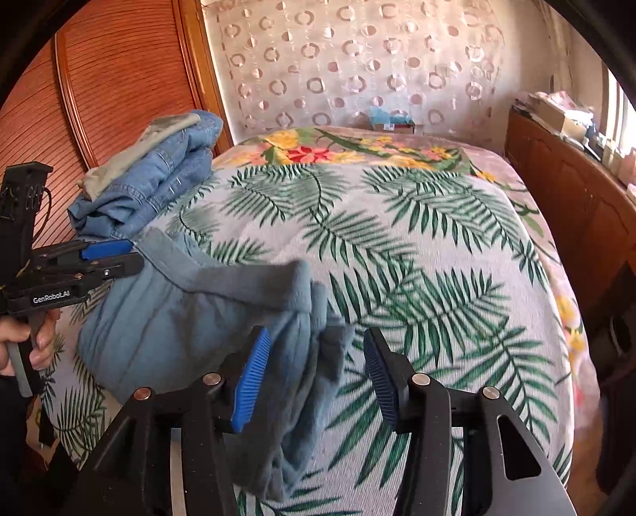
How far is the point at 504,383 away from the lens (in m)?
0.111

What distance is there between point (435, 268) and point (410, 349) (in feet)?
0.252

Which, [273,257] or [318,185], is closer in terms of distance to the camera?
[273,257]

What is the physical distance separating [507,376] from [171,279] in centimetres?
25.6

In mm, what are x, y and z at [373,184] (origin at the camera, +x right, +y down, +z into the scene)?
(71, -106, 284)

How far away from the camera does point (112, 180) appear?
0.803 ft

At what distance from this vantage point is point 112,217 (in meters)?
0.246

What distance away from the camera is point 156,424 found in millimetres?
54

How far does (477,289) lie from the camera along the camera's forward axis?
0.538 ft

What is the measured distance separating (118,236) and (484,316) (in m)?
0.422

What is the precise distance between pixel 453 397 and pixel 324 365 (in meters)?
0.080

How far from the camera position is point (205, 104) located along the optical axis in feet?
3.358

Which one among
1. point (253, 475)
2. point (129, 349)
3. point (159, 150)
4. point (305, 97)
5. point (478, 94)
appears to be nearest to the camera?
point (253, 475)

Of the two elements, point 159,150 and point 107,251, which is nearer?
point 107,251

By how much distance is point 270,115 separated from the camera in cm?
180.7

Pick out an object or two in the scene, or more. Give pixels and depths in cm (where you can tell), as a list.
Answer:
- pants [191,318]: 15.3 cm
- bed [437,254]: 19.4 cm
- wooden wall [119,79]

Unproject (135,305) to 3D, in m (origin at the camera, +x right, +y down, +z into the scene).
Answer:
(-0.143, 0.027, 0.157)

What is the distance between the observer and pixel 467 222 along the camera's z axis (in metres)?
0.218
